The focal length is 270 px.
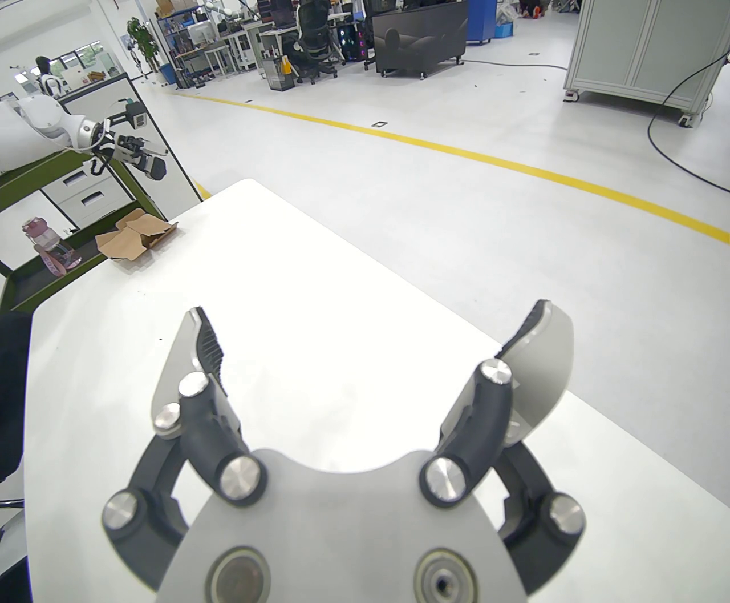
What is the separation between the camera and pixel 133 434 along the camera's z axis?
330 mm

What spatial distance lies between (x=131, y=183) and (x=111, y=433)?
2.671 ft

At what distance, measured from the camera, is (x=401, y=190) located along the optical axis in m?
1.667

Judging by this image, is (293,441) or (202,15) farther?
(202,15)

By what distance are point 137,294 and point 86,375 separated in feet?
0.527

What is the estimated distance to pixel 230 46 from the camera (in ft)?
13.416

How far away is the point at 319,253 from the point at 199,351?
1.291 ft

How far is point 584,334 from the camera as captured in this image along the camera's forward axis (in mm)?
916

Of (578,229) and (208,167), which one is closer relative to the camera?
(578,229)

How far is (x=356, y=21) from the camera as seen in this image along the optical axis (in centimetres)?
325.6

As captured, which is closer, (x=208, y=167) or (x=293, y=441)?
(x=293, y=441)

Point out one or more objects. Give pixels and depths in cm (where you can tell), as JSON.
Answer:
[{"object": "pink bottle", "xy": [49, 251]}, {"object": "distant carton", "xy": [134, 236], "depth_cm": 57.6}]

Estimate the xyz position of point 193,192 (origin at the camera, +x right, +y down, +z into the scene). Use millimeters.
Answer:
(-1001, -563, 1601)

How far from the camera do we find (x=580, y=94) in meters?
2.215

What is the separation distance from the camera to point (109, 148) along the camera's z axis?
21.98 inches

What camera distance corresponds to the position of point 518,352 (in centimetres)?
7.5

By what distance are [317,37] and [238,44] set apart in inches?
65.36

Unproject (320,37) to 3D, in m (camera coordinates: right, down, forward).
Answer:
(-0.480, -3.114, 3.258)
